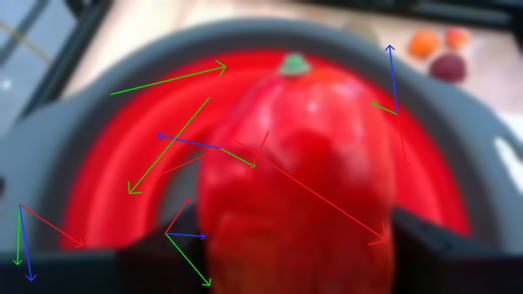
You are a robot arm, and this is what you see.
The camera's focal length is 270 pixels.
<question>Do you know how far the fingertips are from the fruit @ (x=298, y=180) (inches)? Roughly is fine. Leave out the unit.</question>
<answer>2</answer>
